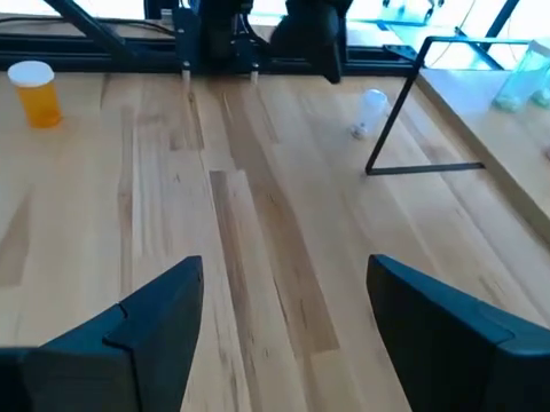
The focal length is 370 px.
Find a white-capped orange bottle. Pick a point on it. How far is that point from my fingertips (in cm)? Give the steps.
Where the fingertips would meet: at (291, 269), depth: about 10.9 cm
White-capped orange bottle: at (31, 73), depth: about 41.2 cm
Forward = object depth - fingertip depth = 41.2 - 10.9 = 30.3 cm
Right of the fingertips: about -26.1 cm
Down from the fingertips: about -16.7 cm
Straight-line distance = sqrt(forward^2 + right^2 + down^2) = sqrt(30.3^2 + (-26.1)^2 + (-16.7)^2) = 43.3 cm
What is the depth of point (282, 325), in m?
0.33
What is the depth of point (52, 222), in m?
0.36
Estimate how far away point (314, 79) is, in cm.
61.7
